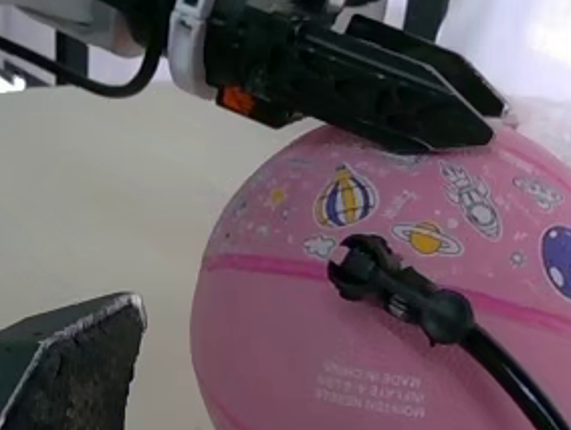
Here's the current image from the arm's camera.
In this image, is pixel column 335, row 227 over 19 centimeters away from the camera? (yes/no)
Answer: Yes
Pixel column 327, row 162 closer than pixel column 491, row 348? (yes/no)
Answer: No
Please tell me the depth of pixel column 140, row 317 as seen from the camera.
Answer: 10.2 centimeters
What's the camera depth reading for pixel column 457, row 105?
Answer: 25.9 centimeters
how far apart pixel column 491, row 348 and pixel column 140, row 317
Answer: 14.4 centimeters
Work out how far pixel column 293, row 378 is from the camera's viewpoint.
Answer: 25.1 centimeters
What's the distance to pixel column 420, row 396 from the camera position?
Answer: 23.9 centimeters
